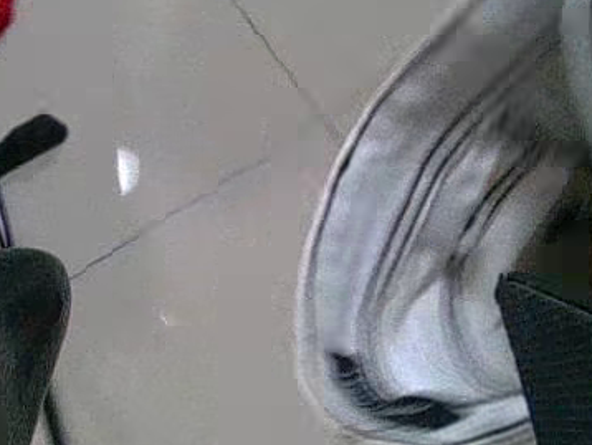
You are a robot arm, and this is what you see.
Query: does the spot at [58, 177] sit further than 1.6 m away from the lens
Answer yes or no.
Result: No.
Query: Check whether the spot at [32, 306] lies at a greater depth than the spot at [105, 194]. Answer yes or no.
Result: No.
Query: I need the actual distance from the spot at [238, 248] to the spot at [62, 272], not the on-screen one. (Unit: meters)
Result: About 0.744 m.
